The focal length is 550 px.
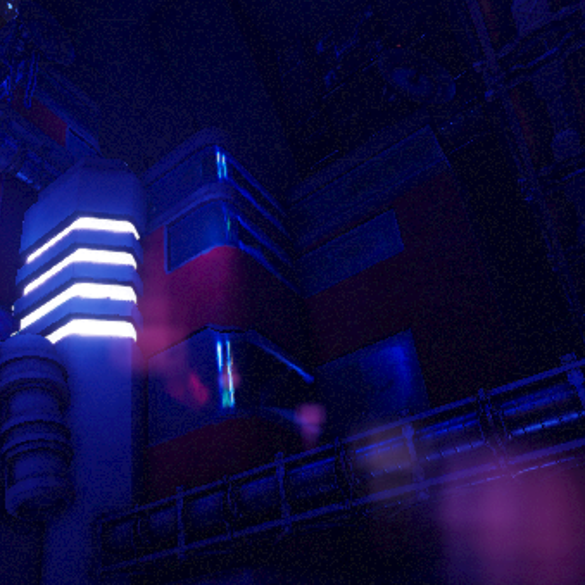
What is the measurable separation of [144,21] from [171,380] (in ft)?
156

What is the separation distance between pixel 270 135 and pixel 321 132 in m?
5.36

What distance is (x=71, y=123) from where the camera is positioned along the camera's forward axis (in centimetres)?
5003

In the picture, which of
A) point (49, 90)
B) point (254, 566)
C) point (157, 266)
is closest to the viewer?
point (254, 566)

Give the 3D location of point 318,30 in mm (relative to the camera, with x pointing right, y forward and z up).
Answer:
(2525, 66099, 27305)

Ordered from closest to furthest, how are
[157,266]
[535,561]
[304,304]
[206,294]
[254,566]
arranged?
[254,566] < [535,561] < [206,294] < [157,266] < [304,304]

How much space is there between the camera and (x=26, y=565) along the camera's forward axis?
2193cm

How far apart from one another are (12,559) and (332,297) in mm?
22575

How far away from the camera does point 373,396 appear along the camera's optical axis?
30.4 metres

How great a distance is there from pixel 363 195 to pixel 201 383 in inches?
699

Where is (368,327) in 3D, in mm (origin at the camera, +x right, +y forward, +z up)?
(4341, 32441, -2217)

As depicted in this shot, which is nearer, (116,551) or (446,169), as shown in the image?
(116,551)

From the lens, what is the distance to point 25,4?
48.4 m

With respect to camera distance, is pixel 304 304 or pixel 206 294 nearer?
pixel 206 294

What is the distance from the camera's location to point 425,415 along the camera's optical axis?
17447mm

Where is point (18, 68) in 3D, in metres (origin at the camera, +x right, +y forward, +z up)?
(-22.29, 47.65, 17.56)

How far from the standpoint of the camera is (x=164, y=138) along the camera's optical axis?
73.7m

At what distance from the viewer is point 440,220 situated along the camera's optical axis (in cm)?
3323

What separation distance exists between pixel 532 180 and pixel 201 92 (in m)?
48.5

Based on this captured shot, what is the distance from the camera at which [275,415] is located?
27277 mm

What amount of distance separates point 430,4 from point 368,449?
49160mm

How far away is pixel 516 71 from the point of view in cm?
1686
